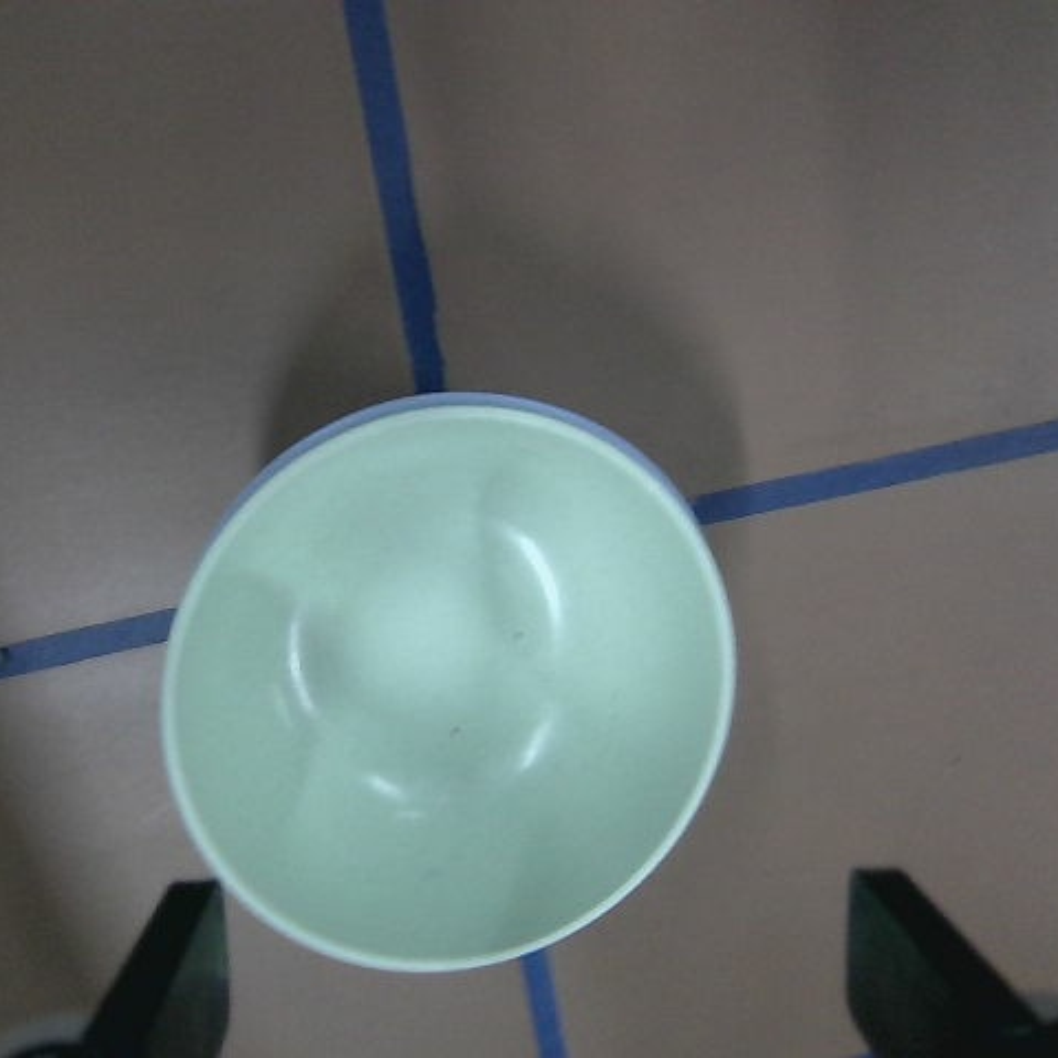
need width of the green bowl
[centimeters]
approximately 13.8 centimeters
How far away from the viewer does the green bowl sit? [centimeters]
approximately 30.7 centimeters
